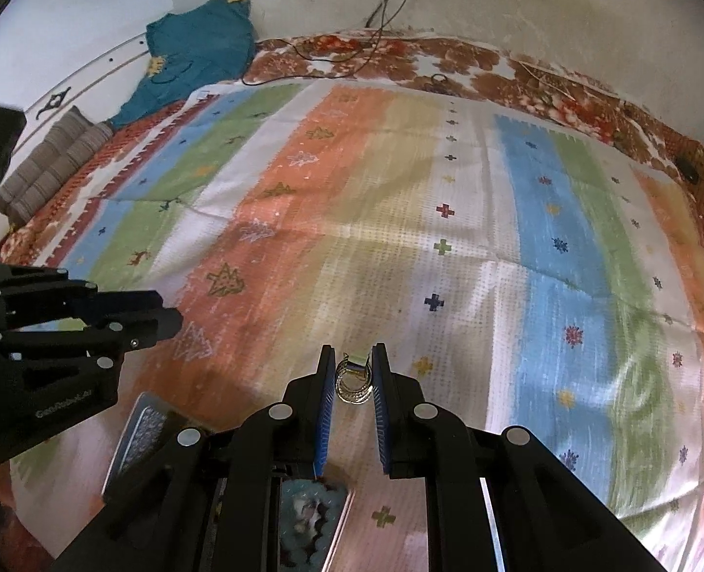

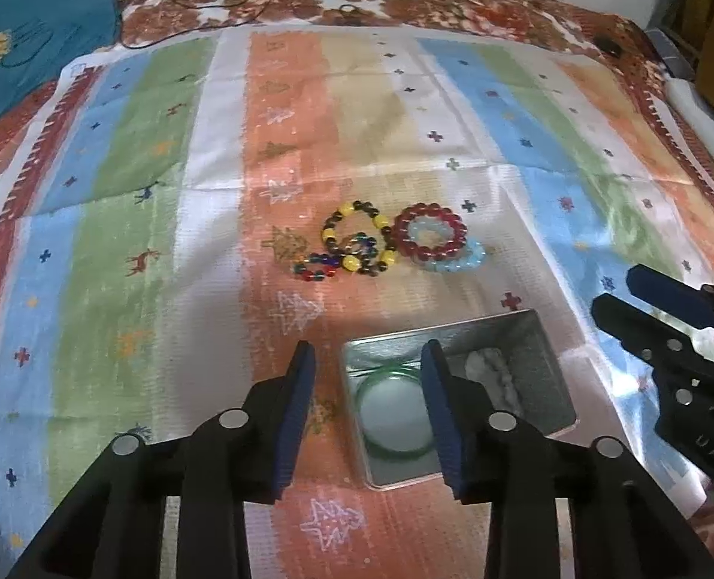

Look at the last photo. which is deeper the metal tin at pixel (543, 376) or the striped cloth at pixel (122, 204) the striped cloth
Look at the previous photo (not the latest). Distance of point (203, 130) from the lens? 45.1 cm
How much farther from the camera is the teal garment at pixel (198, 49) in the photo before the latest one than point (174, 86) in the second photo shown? 14.8 cm
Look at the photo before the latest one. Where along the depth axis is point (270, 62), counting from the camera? 61.6 cm
